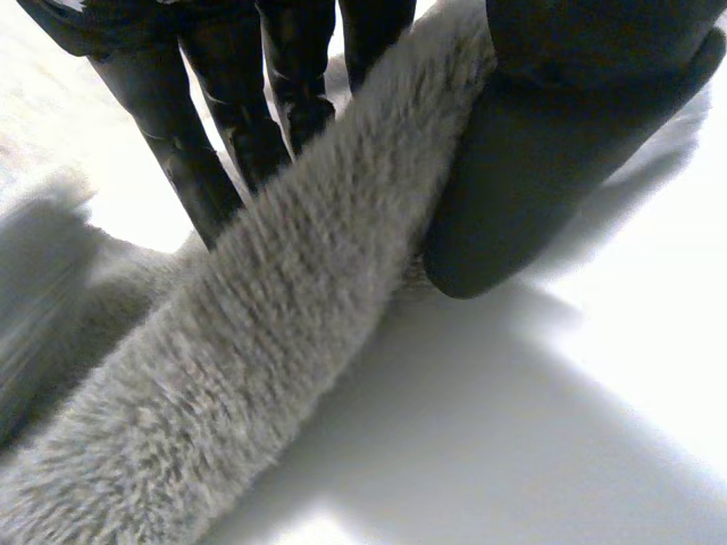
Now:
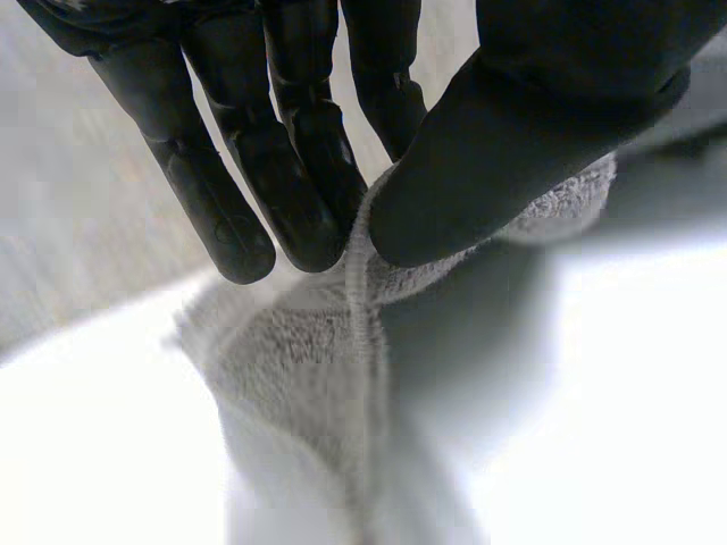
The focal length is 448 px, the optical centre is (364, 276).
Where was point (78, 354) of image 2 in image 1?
out of view
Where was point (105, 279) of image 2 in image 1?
out of view
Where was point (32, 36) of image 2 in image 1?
out of view
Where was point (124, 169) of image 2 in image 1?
out of view
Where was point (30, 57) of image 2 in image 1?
out of view
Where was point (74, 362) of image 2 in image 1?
out of view
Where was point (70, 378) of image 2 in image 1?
out of view
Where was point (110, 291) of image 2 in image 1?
out of view
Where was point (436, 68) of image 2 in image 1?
out of view
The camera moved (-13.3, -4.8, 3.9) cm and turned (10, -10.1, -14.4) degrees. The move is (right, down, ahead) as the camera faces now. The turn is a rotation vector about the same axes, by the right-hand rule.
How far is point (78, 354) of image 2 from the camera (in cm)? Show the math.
Match in image 1: out of view, so can't triangulate
Estimated depth ≈ 55.7 cm
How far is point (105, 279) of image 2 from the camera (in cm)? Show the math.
Match in image 1: out of view, so can't triangulate
Estimated depth ≈ 56.3 cm
